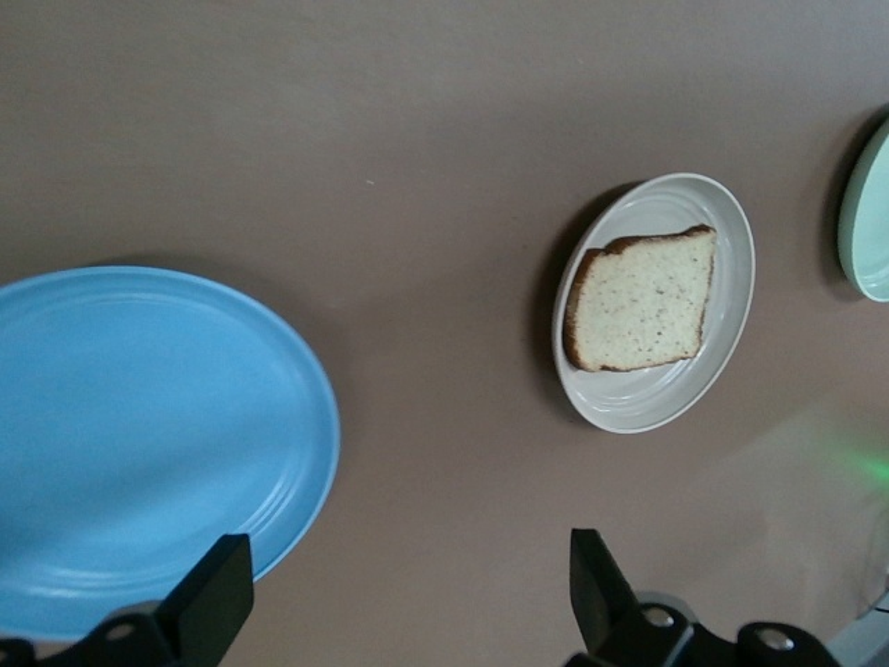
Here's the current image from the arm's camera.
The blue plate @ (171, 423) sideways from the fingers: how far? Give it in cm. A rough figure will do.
Maybe 14cm to the left.
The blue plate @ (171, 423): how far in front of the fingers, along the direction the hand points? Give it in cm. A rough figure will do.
12cm in the pointing direction.
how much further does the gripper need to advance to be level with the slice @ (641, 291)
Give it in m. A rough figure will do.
About 0.24m along the axis.
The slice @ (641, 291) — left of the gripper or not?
no
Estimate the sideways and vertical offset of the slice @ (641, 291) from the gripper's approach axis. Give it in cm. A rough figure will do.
Go 15cm to the right and 8cm up.
